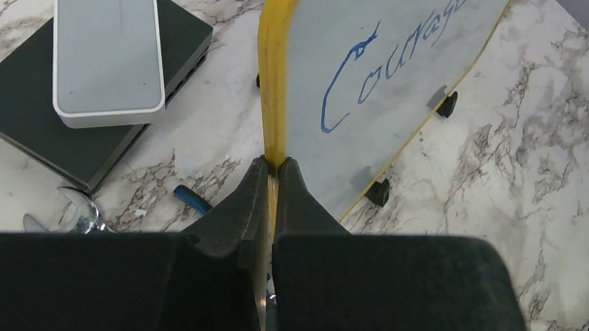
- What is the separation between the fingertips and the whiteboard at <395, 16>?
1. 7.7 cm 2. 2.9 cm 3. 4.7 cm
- 1. 7.7 cm
